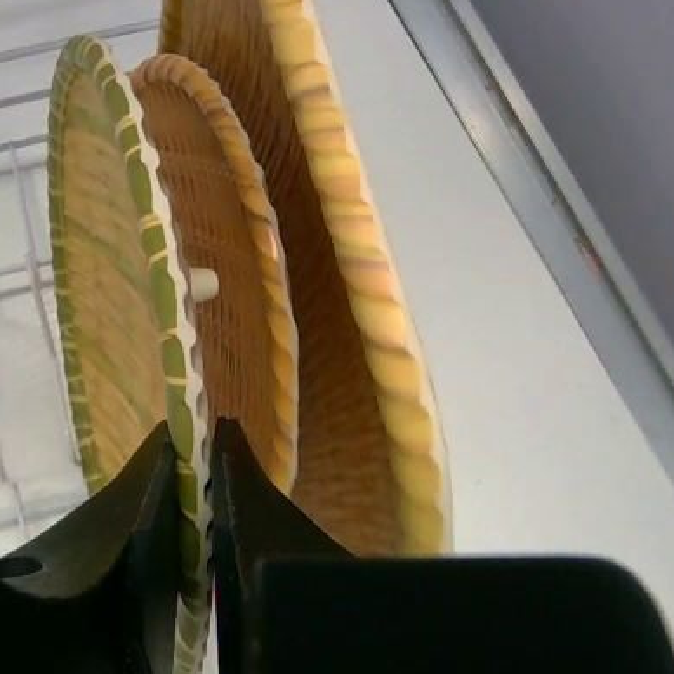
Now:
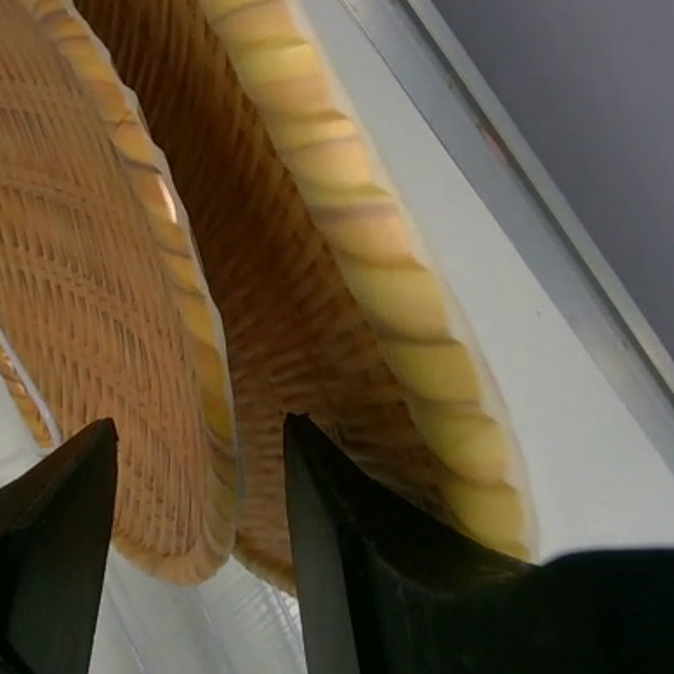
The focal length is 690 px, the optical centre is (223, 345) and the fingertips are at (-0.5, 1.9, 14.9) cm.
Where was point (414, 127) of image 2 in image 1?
[512, 234]
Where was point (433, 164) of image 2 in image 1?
[526, 267]
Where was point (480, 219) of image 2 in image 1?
[564, 322]
